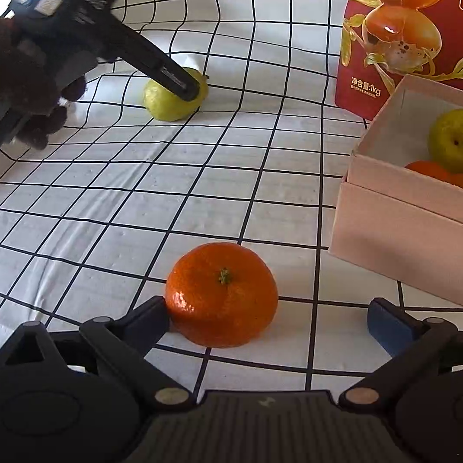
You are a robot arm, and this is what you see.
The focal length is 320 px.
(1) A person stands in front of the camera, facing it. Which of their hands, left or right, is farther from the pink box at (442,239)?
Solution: right
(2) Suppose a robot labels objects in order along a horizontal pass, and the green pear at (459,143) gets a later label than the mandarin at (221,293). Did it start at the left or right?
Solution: left
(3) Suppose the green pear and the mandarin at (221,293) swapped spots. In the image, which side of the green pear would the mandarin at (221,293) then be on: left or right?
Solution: right
